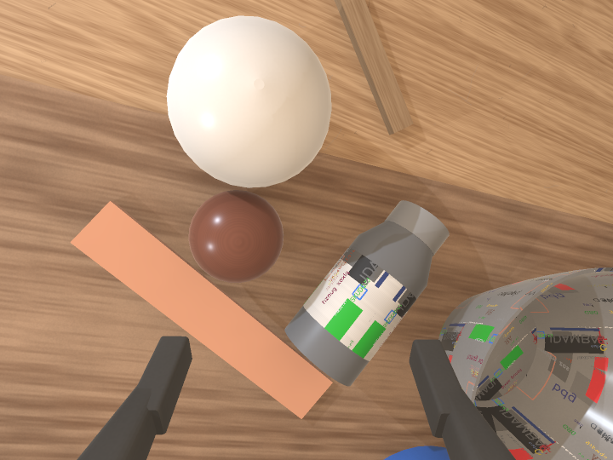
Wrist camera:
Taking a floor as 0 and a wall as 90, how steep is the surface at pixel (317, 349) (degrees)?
31 deg
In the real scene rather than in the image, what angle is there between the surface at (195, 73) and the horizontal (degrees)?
37 deg
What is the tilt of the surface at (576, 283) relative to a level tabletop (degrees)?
67 deg
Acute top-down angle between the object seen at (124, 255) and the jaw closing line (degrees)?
42 deg
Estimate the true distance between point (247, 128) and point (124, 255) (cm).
9.6 cm
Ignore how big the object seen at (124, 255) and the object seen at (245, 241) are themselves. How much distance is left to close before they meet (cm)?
1.1 cm
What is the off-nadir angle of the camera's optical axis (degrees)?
14 deg
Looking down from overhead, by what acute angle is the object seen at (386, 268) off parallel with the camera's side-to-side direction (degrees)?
50 deg
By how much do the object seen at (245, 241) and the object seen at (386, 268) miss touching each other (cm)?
2.6 cm
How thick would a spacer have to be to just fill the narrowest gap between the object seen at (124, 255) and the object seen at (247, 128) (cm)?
4.5 cm
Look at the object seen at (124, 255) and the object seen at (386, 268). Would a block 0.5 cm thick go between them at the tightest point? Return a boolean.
true
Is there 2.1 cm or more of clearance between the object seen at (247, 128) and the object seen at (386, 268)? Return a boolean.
true
